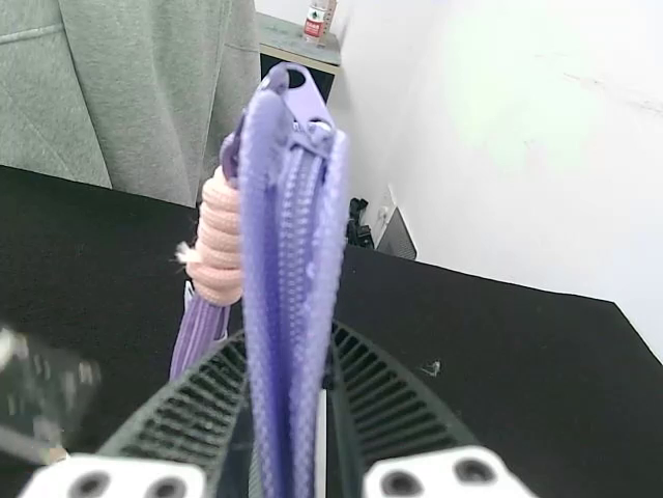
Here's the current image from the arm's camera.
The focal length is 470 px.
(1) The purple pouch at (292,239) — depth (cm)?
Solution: 11.0 cm
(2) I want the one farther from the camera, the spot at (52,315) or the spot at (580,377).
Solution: the spot at (580,377)
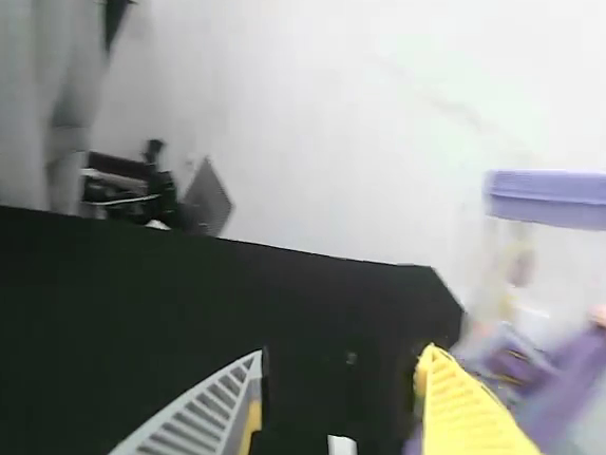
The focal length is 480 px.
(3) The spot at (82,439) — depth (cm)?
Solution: 30.5 cm
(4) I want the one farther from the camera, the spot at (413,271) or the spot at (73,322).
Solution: the spot at (413,271)
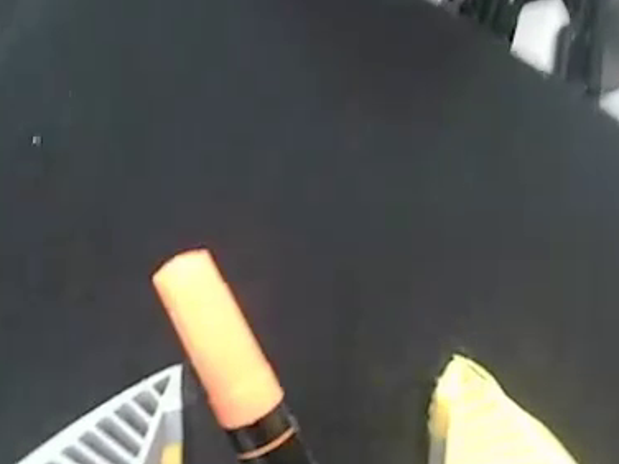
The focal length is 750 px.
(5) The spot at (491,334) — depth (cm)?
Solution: 39.1 cm
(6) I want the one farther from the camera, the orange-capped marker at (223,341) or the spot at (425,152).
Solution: the spot at (425,152)
